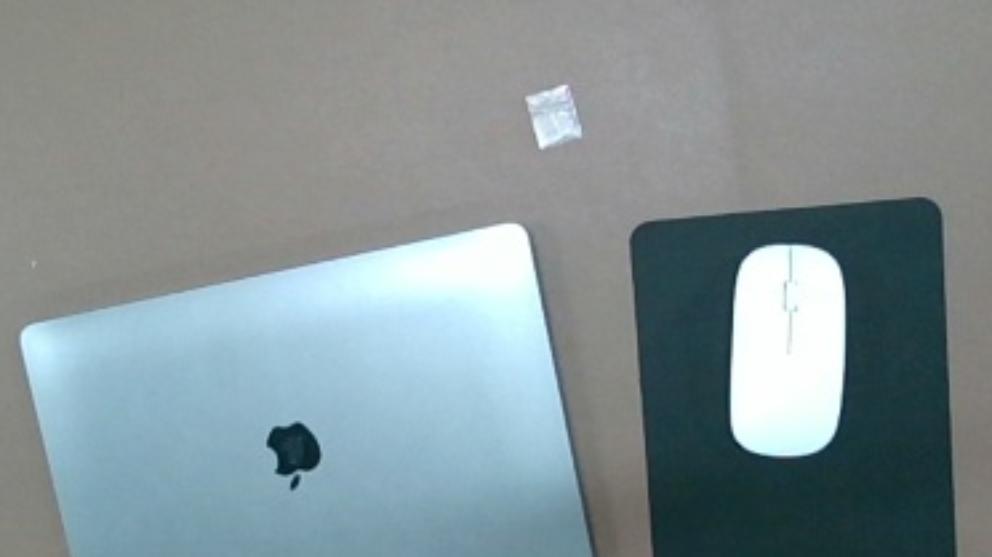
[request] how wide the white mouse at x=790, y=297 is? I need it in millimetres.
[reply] Approx. 59 millimetres
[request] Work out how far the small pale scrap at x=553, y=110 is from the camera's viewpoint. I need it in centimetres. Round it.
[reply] Approx. 56 centimetres
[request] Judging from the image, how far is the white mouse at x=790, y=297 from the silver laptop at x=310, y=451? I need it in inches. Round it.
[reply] Approx. 11 inches
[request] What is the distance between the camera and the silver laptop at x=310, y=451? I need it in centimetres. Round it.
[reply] Approx. 58 centimetres
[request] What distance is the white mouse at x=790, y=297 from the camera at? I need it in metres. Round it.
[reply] Approx. 0.55 metres
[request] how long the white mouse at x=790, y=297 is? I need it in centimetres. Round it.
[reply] Approx. 11 centimetres
